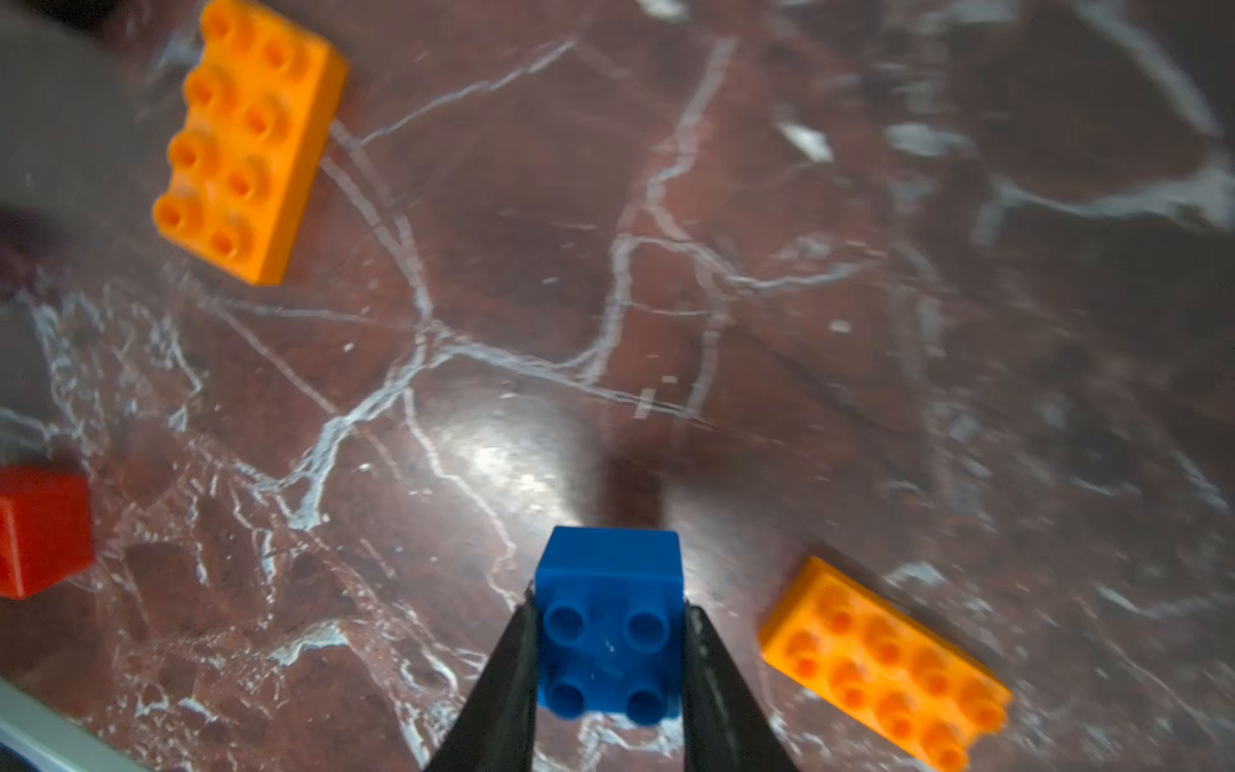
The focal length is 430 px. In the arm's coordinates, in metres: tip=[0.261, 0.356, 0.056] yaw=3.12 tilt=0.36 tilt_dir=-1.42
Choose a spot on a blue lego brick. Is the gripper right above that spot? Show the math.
Blue lego brick: pixel (611, 588)
Going straight down, the gripper lands at: (609, 626)
Offset right in the picture ≈ 0.000 m
Offset up in the picture ≈ 0.010 m
Picture right, in the arm's axes = (cos(yaw), sin(yaw)) = (cos(3.12), sin(3.12)) = (-1.000, 0.022)
Picture up, in the arm's axes = (-sin(yaw), cos(yaw)) = (-0.022, -1.000)
Move = offset right × picture right + offset up × picture up = 0.000 × (-1.000, 0.022) + 0.010 × (-0.022, -1.000) = (0.000, -0.010) m
New position = tip + move = (0.261, 0.356) + (0.000, -0.010) = (0.261, 0.346) m
Length of the move = √(0.000² + (-0.010)²) = 0.010 m
Lined up (within 0.02 m)? 0.010 < 0.02, so yes
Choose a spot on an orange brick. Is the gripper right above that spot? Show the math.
Orange brick: pixel (264, 89)
Going straight down, the gripper lands at: (609, 626)
Offset right in the picture ≈ -0.096 m
Offset up in the picture ≈ 0.119 m
Picture right, in the arm's axes = (cos(yaw), sin(yaw)) = (cos(3.12), sin(3.12)) = (-1.000, 0.022)
Picture up, in the arm's axes = (-sin(yaw), cos(yaw)) = (-0.022, -1.000)
Move = offset right × picture right + offset up × picture up = -0.096 × (-1.000, 0.022) + 0.119 × (-0.022, -1.000) = (0.093, -0.121) m
New position = tip + move = (0.261, 0.356) + (0.093, -0.121) = (0.354, 0.235) m
Length of the move = √(0.093² + (-0.121)²) = 0.153 m
Lined up (within 0.02 m)? 0.153 ≥ 0.02, so no
